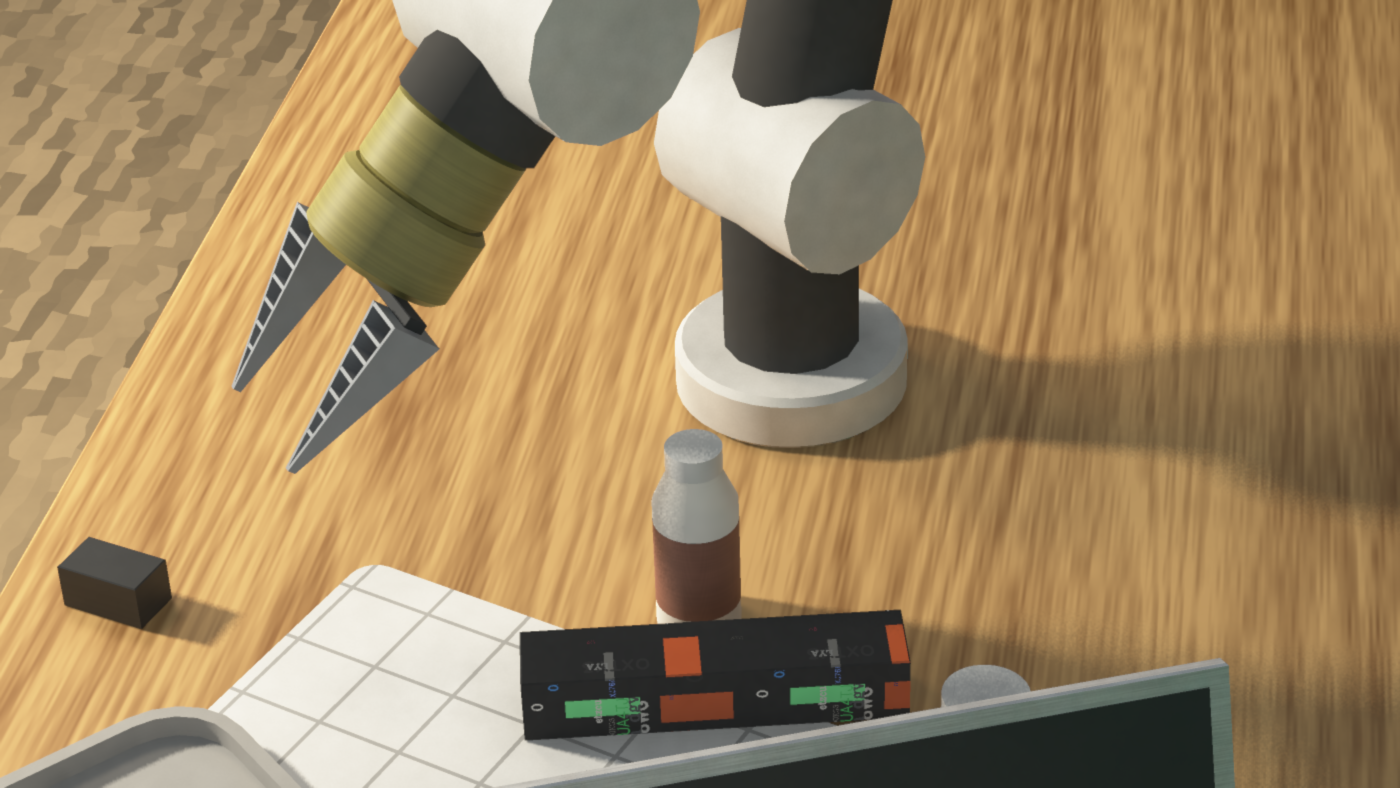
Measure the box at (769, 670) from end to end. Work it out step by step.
True span ≈ 19.6 cm
Endpoints: (520, 686), (910, 662)
Span in the image = sqrt((910 - 520)^2 + (686 - 662)^2) = 391 px
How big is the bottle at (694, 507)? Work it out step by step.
True span ≈ 10.4 cm
Endpoints: (692, 429), (699, 620)
Span in the image = sqrt((699 - 692)^2 + (620 - 429)^2) = 191 px
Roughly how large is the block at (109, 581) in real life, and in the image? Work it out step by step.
True span ≈ 6.2 cm
Endpoints: (58, 566), (170, 599)
Span in the image = sqrt((170 - 58)^2 + (599 - 566)^2) = 117 px
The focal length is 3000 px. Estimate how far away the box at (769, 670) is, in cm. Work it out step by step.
Distance from the camera = focal length * true span / span in the image = 3000 * 19.6 / 391 = 150.4 cm
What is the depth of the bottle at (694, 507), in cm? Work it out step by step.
Distance from the camera = focal length * true span / span in the image = 3000 * 10.4 / 191 = 163.4 cm
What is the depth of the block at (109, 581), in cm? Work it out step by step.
Distance from the camera = focal length * true span / span in the image = 3000 * 6.2 / 117 = 159.0 cm
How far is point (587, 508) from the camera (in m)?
1.678
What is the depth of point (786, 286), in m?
1.686
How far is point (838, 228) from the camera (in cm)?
165.0
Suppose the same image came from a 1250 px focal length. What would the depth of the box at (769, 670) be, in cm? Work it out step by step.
Distance from the camera = focal length * true span / span in the image = 1250 * 19.6 / 391 = 62.7 cm
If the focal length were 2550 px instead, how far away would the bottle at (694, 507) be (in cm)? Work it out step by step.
Distance from the camera = focal length * true span / span in the image = 2550 * 10.4 / 191 = 138.8 cm
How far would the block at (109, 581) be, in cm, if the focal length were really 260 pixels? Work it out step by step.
Distance from the camera = focal length * true span / span in the image = 260 * 6.2 / 117 = 13.8 cm
